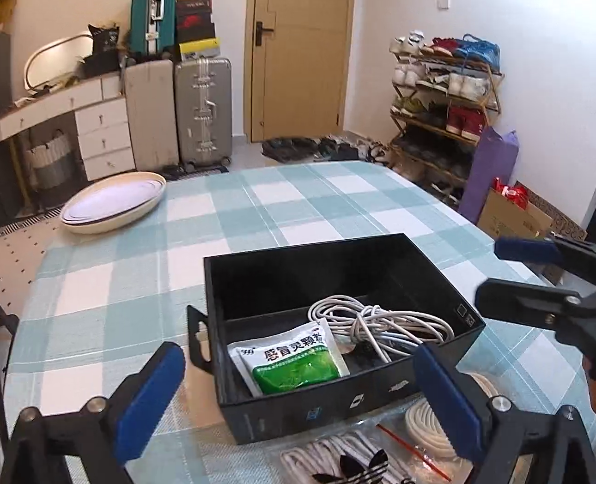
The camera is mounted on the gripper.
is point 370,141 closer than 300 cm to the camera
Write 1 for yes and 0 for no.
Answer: 1
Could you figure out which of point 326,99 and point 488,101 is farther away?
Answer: point 326,99
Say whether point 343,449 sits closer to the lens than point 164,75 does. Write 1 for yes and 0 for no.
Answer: 1
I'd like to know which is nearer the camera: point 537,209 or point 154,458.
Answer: point 154,458
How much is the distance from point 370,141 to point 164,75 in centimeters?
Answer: 151.5
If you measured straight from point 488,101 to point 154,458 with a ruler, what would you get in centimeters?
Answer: 167.9
